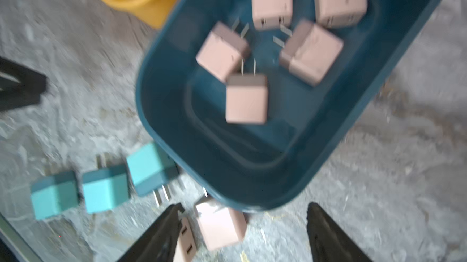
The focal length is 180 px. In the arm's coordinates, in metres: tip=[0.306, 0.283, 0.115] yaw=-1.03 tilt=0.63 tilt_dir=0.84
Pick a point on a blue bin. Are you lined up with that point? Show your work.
Blue bin: at (253, 164)
Going straight down, the gripper lands at: (266, 178)
Error right in the picture ≈ -0.015 m
Error up in the picture ≈ 0.011 m
Picture right, in the arm's axes = (cos(yaw), sin(yaw)) = (cos(-1.03), sin(-1.03)) = (0.515, -0.857)
Picture up, in the arm's axes = (-sin(yaw), cos(yaw)) = (0.857, 0.515)
Move = error right × picture right + error up × picture up = -0.015 × (0.515, -0.857) + 0.011 × (0.857, 0.515) = (0.002, 0.019) m
New position = tip + move = (0.306, 0.283) + (0.002, 0.019) = (0.308, 0.302) m
Length of the move = √(0.002² + 0.019²) = 0.019 m
Lined up (within 0.02 m)? 0.019 < 0.02, so yes
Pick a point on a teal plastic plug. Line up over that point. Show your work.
Teal plastic plug: at (105, 182)
Going straight down, the gripper lands at: (266, 178)
Error right in the picture ≈ -0.187 m
Error up in the picture ≈ -0.010 m
Picture right, in the arm's axes = (cos(yaw), sin(yaw)) = (cos(-1.03), sin(-1.03)) = (0.515, -0.857)
Picture up, in the arm's axes = (-sin(yaw), cos(yaw)) = (0.857, 0.515)
Move = error right × picture right + error up × picture up = -0.187 × (0.515, -0.857) + (-0.010) × (0.857, 0.515) = (-0.105, 0.155) m
New position = tip + move = (0.306, 0.283) + (-0.105, 0.155) = (0.201, 0.438) m
Length of the move = √((-0.105)² + 0.155²) = 0.187 m
Lined up already (within 0.02 m)? 0.187 ≥ 0.02, so no
